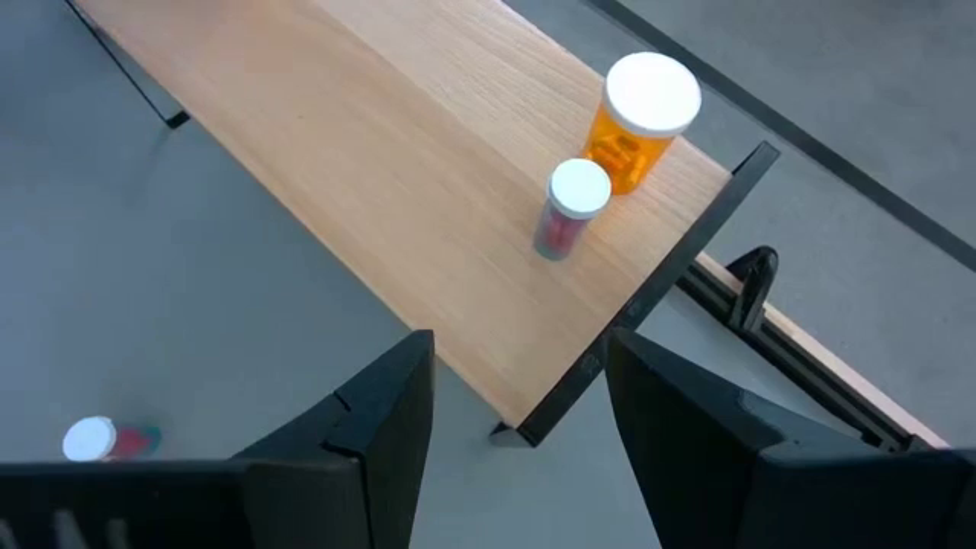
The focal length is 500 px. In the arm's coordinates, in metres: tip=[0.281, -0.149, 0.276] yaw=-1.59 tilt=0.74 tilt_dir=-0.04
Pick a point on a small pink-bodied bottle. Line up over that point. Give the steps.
Small pink-bodied bottle: at (577, 200)
Going straight down, the gripper lands at: (501, 418)
Error right in the picture: about 0.029 m
Error up in the picture: about 0.083 m
Picture right, in the arm's axes = (cos(yaw), sin(yaw)) = (cos(-1.59), sin(-1.59)) = (-0.019, -1.000)
Picture up, in the arm's axes = (-sin(yaw), cos(yaw)) = (1.000, -0.019)
Move = error right * picture right + error up * picture up = 0.029 * (-0.019, -1.000) + 0.083 * (1.000, -0.019) = (0.082, -0.031) m
New position = tip + move = (0.281, -0.149) + (0.082, -0.031) = (0.363, -0.180) m
Distance to move = sqrt(0.082^2 + (-0.031)^2) = 0.088 m
Lined up before moving (within 0.02 m)? 0.088 >= 0.02, so no
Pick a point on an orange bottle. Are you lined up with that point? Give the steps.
Orange bottle: at (651, 92)
Going straight down, the gripper lands at: (501, 418)
Error right in the picture: about 0.066 m
Error up in the picture: about 0.136 m
Picture right, in the arm's axes = (cos(yaw), sin(yaw)) = (cos(-1.59), sin(-1.59)) = (-0.019, -1.000)
Picture up, in the arm's axes = (-sin(yaw), cos(yaw)) = (1.000, -0.019)
Move = error right * picture right + error up * picture up = 0.066 * (-0.019, -1.000) + 0.136 * (1.000, -0.019) = (0.135, -0.069) m
New position = tip + move = (0.281, -0.149) + (0.135, -0.069) = (0.416, -0.218) m
Distance to move = sqrt(0.135^2 + (-0.069)^2) = 0.152 m
Lined up (within 0.02 m)? 0.152 >= 0.02, so no
